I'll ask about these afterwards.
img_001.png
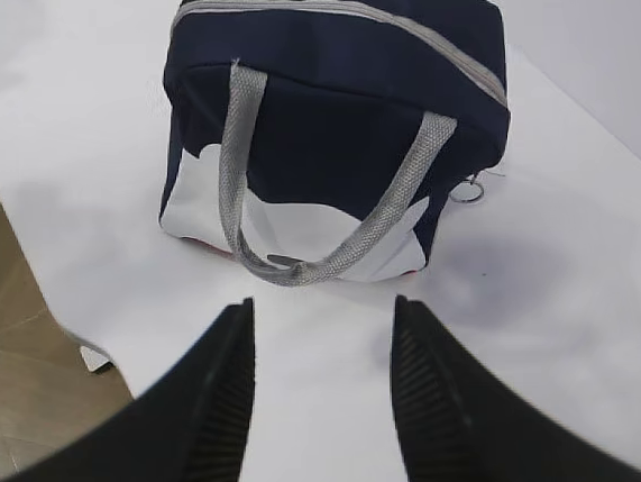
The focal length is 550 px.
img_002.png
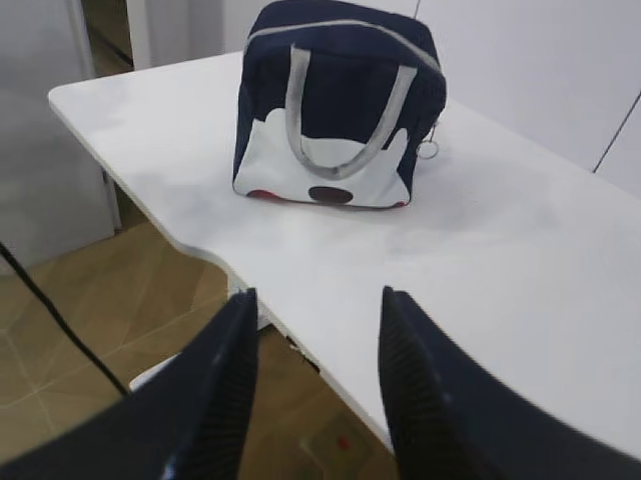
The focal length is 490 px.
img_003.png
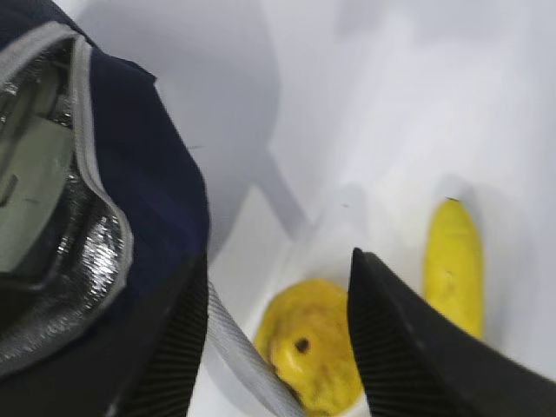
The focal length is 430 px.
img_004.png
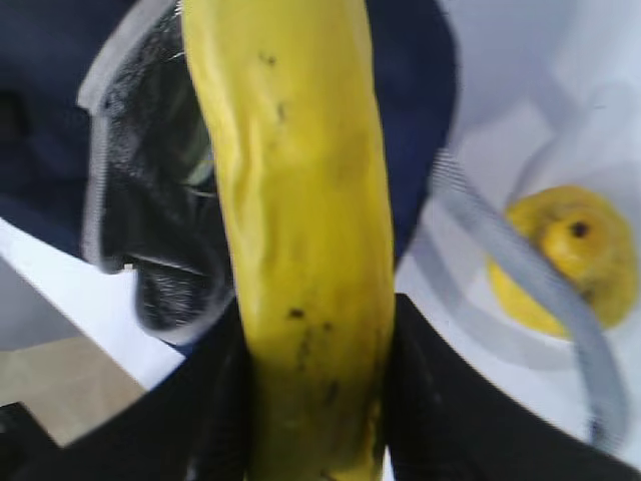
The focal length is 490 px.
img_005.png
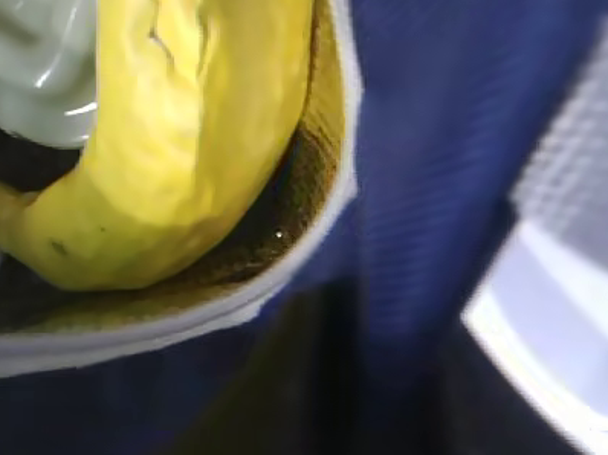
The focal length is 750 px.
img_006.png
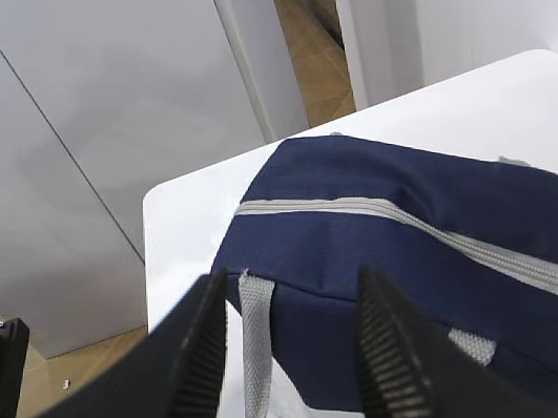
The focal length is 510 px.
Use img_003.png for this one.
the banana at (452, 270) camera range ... 22 cm
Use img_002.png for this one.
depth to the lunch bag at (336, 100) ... 51 cm
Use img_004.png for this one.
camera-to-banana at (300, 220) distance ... 8 cm
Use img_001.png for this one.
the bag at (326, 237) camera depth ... 39 cm
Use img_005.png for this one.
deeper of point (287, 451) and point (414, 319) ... point (414, 319)
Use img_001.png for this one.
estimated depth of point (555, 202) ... 57 cm
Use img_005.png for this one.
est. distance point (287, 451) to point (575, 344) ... 14 cm
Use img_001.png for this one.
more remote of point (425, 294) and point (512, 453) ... point (425, 294)
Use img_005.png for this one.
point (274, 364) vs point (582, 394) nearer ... point (274, 364)
